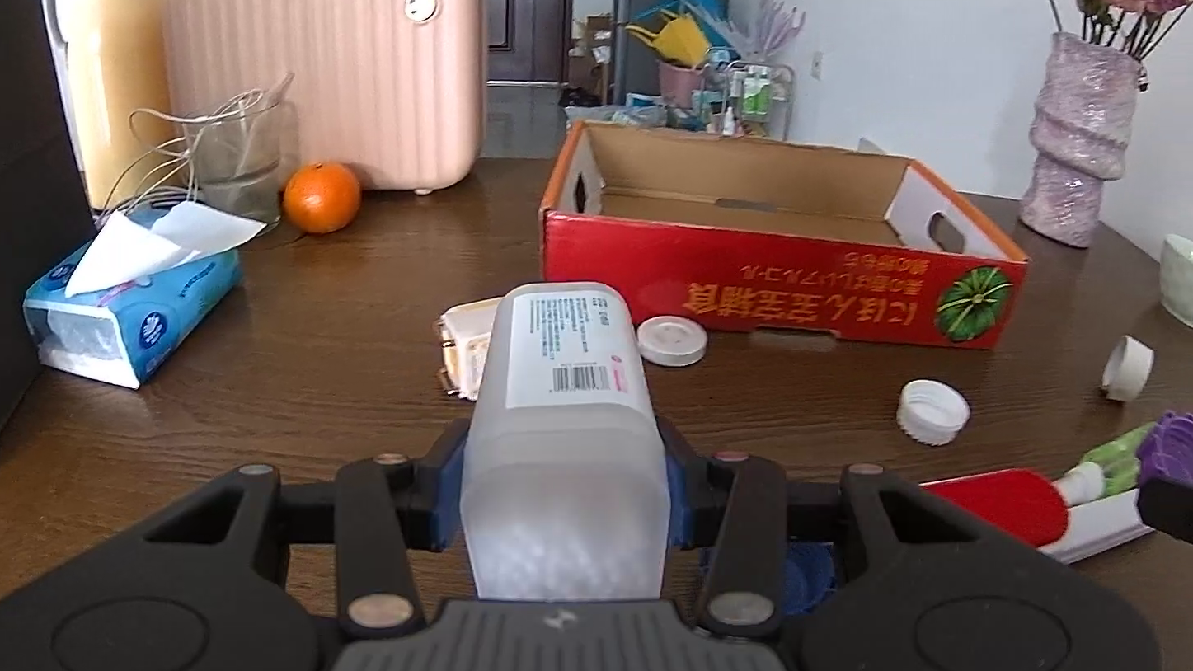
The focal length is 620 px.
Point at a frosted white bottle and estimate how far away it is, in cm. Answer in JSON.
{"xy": [564, 480], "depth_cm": 10.2}
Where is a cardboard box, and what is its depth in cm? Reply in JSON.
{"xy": [729, 234], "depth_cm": 33.9}
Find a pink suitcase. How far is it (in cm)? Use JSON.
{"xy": [371, 11], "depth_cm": 45.8}
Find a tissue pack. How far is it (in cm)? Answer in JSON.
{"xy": [115, 335], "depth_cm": 27.6}
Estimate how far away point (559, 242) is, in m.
0.354
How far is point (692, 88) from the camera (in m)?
2.506
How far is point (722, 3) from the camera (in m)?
2.806
